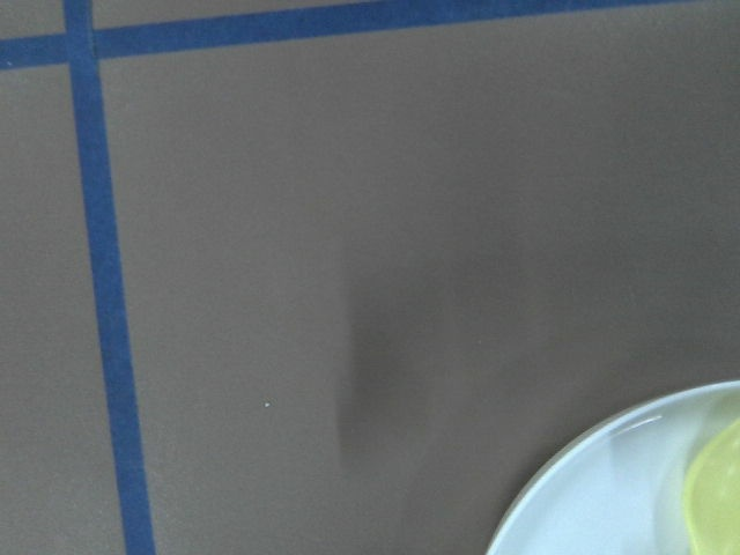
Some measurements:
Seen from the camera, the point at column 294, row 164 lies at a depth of 178 mm.
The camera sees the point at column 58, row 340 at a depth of 180 mm.
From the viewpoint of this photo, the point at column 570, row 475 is 176 mm away.
